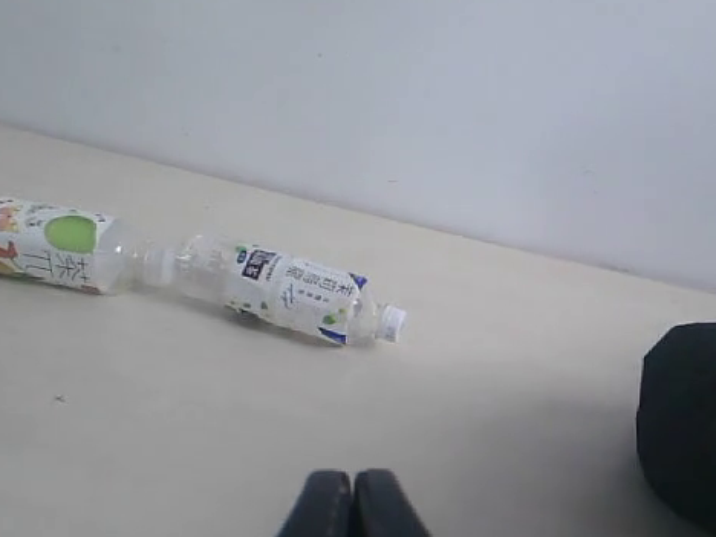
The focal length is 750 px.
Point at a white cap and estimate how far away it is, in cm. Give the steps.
Pixel: (158, 260)
Edge pixels: (159, 248), (159, 286)
Apparent span = 286 - 248 = 38 px
Actual span: about 3.5 cm
Distance = focal length * actual span / apparent span = 750 * 3.5 / 38 = 69.1 cm
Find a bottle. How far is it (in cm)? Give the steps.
Pixel: (311, 299)
Edge pixels: (150, 248), (401, 326)
Apparent span = sqrt((401 - 150)^2 + (326 - 248)^2) = 263 px
Actual span: about 24.1 cm
Distance = focal length * actual span / apparent span = 750 * 24.1 / 263 = 68.7 cm
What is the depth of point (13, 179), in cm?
84.1
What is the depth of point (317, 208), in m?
0.86
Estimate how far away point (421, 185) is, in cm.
83.4
